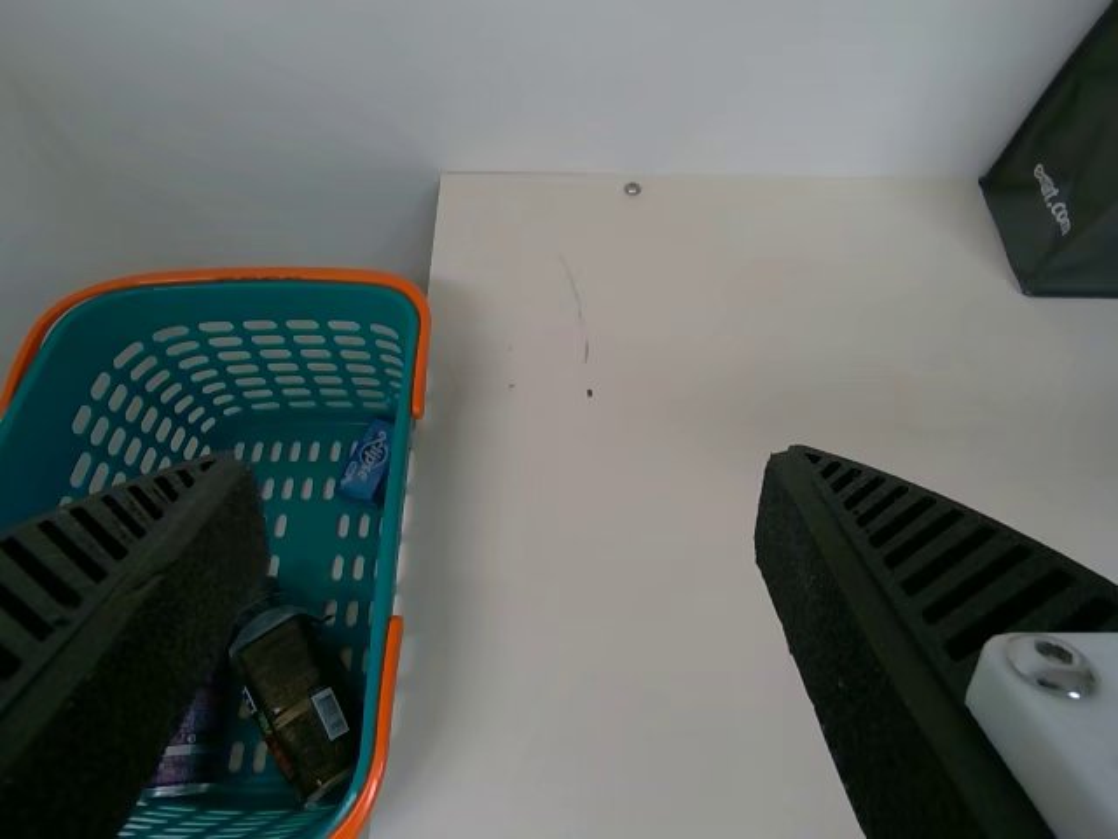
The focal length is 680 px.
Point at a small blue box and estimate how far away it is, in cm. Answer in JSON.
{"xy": [367, 462], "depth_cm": 60.9}
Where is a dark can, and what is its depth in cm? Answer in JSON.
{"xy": [297, 701], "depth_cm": 47.4}
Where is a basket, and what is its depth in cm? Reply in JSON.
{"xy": [388, 539], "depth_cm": 39.4}
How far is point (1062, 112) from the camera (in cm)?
50.1
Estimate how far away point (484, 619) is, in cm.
43.2
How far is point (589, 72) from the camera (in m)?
0.524
